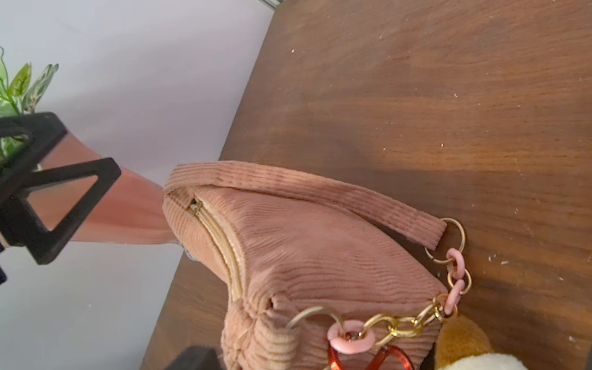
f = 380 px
Do you think pixel (222, 121) or pixel (507, 141) is closer to the camera?
Answer: Pixel (507, 141)
Is pixel (434, 183) in excess of 700 millimetres from the lens? Write 1 for yes and 0 for no.
Answer: 0
Check: pixel (312, 245) nearer than 130 millimetres to camera? Write 1 for yes and 0 for no.
Answer: 0
How far apart, point to point, are pixel (507, 141) and pixel (466, 71), in mm? Roughly is fine. Say it as you would aloud.
Answer: Eighty-six millimetres
